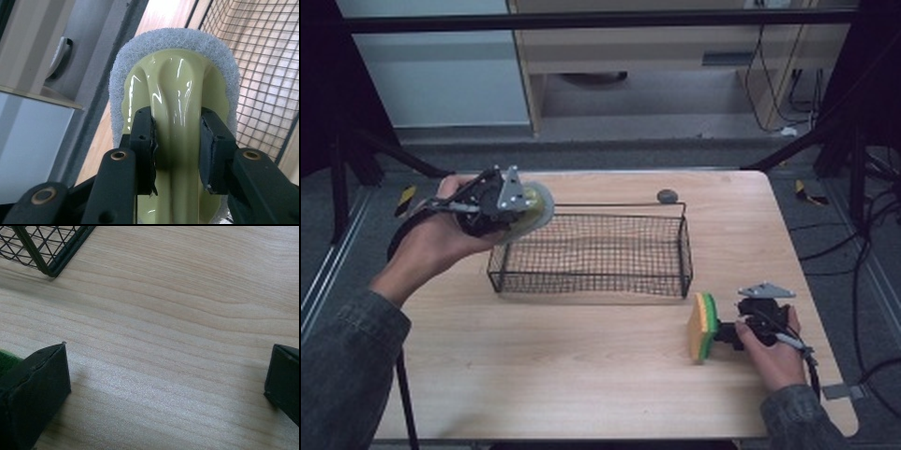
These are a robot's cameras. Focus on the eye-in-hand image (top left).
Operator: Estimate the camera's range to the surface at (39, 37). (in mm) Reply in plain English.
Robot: The surface at (39, 37) has a depth from the camera of 1172 mm.
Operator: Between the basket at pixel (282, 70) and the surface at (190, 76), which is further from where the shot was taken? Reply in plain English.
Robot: When the surface at (190, 76) and the basket at pixel (282, 70) are compared by camera distance, the farther is the basket at pixel (282, 70).
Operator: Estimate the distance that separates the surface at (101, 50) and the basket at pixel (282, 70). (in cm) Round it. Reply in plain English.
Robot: The Euclidean distance from the surface at (101, 50) to the basket at pixel (282, 70) measures 139 cm.
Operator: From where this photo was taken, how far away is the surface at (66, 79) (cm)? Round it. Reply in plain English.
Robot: In camera coordinates, the surface at (66, 79) has a depth of 169 cm.
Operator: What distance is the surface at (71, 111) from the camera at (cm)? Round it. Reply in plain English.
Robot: The surface at (71, 111) is at a depth of 141 cm.
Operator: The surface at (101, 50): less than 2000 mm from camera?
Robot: yep
